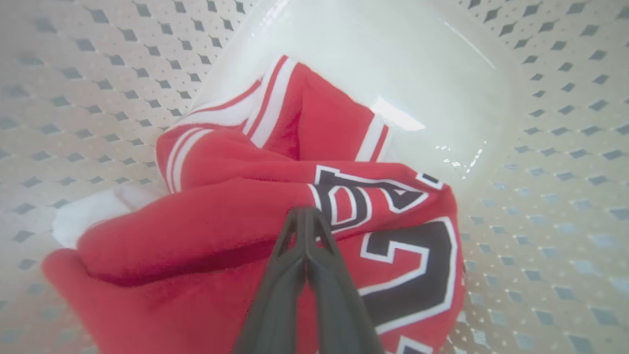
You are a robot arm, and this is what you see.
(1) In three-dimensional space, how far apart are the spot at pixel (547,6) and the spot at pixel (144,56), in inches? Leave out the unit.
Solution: 7.9
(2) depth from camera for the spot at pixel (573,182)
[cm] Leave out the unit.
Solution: 10.1
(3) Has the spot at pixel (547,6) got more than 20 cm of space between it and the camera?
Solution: no
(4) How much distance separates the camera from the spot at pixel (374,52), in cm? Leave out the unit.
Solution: 19.2
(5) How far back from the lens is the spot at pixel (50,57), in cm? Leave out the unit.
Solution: 11.2
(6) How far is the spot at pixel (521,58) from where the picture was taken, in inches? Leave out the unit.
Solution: 5.1
